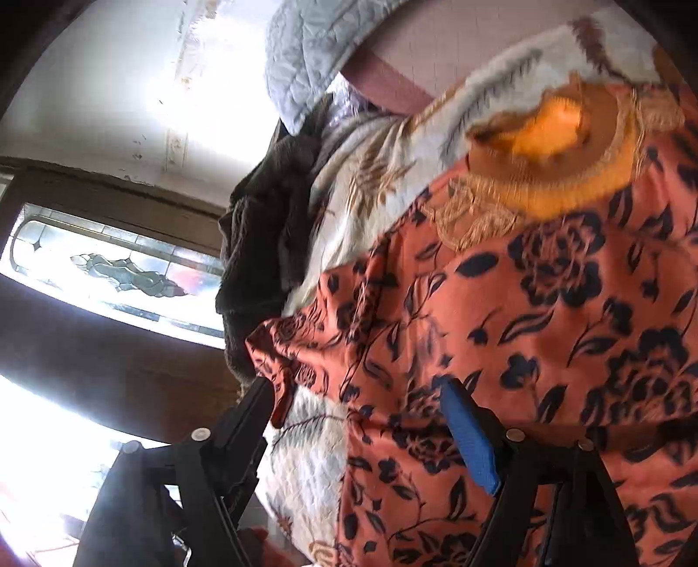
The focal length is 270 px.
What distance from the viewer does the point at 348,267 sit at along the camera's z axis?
30.9cm

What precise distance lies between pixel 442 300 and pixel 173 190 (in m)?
1.229

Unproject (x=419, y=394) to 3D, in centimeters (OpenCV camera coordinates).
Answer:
(4.6, 6.2, 17.8)

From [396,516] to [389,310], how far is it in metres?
0.174

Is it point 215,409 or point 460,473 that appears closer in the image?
point 460,473

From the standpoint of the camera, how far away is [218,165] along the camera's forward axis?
0.890 metres

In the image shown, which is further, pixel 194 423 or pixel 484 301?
pixel 194 423

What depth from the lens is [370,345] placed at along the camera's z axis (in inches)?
9.33

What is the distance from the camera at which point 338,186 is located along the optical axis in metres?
0.439

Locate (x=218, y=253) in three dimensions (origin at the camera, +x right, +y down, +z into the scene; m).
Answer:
(-0.569, -0.226, 1.009)

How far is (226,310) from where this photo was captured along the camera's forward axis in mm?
481

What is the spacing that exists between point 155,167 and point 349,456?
1342 mm

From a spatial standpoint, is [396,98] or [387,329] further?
[396,98]

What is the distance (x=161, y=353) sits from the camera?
80.1cm

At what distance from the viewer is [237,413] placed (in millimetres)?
82

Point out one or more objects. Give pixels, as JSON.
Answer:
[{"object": "collar", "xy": [563, 162]}]

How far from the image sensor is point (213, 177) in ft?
3.128

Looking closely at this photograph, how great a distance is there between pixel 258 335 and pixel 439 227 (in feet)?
1.200
